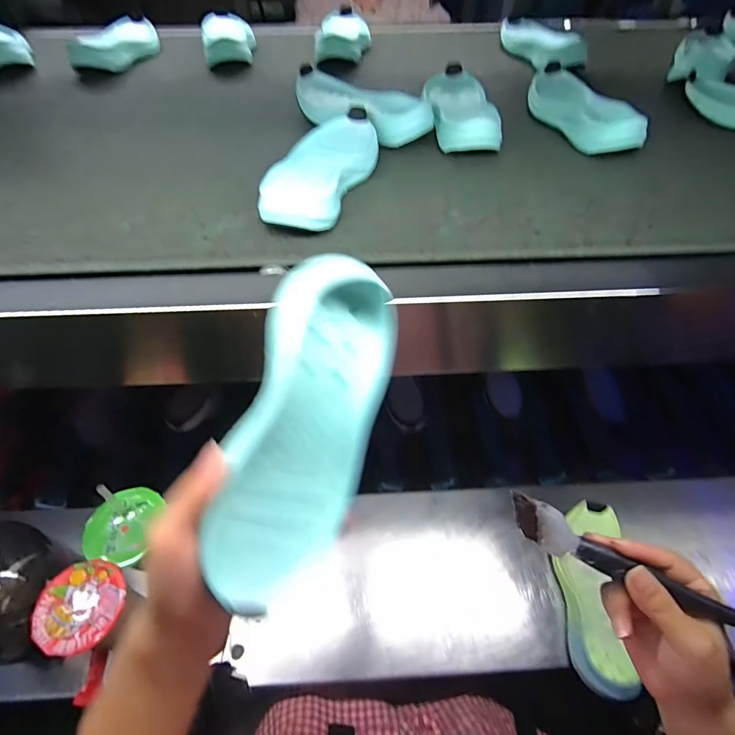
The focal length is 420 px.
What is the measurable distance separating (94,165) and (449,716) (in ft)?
2.650

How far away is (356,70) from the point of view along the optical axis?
0.701 metres

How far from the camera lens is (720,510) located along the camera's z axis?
65.1cm

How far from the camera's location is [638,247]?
394mm

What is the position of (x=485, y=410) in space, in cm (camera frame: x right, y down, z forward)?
(22.9, 8.4, 82.3)

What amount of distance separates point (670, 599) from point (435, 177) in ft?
1.435

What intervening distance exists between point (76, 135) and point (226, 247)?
1.149 ft

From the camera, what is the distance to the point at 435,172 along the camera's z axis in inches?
19.33

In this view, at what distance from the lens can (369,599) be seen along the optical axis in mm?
588

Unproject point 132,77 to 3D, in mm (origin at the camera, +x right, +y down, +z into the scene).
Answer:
(-379, -467, 692)

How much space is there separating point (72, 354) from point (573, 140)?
705mm

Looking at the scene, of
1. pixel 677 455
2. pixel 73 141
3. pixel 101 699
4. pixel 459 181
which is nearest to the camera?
pixel 101 699

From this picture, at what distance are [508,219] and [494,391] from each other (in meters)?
0.462

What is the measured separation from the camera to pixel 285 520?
260 mm

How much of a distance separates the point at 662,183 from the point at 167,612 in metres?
0.595

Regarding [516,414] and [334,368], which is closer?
[334,368]

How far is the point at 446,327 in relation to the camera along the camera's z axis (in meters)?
0.796

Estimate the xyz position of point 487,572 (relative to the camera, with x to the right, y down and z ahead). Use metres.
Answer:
(0.174, 0.297, 0.611)

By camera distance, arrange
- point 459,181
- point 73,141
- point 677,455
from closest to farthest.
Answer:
point 459,181
point 73,141
point 677,455

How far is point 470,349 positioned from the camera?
0.808m

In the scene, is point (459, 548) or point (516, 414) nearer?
point (459, 548)

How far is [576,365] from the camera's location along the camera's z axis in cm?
80.7

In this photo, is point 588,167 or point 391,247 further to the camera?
point 588,167
